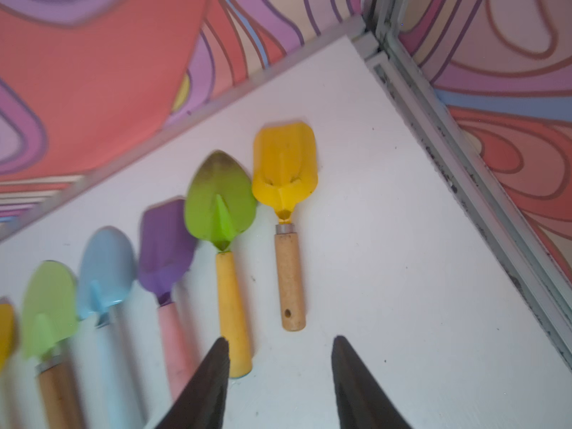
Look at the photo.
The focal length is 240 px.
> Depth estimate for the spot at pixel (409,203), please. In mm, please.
234 millimeters
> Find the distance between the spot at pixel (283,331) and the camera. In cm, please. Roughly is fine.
23 centimeters
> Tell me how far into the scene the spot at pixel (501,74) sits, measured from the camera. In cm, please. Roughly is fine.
21 centimeters
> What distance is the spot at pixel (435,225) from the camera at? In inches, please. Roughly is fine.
9 inches
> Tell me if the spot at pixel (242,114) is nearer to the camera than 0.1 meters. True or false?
False
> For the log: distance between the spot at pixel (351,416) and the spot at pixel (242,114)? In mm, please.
273 millimeters
